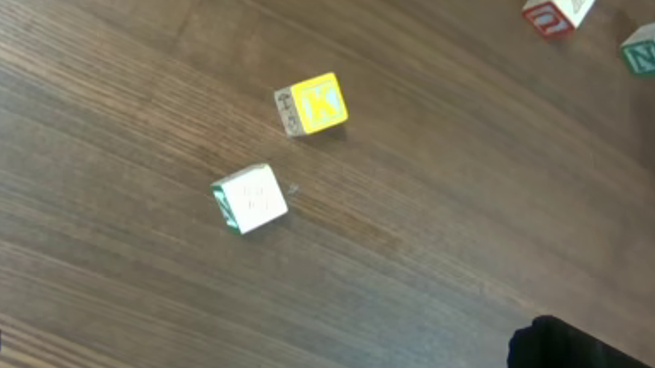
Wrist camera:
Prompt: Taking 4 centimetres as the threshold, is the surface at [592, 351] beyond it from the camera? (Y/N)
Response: Y

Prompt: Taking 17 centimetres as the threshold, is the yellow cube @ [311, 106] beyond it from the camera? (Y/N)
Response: Y

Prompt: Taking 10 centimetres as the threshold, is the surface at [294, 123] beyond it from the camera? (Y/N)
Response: Y

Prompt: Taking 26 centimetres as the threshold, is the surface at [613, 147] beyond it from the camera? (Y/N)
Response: Y

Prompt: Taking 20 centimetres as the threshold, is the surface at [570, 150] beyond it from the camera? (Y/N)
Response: Y

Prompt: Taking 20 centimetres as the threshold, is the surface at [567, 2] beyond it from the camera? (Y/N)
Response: Y

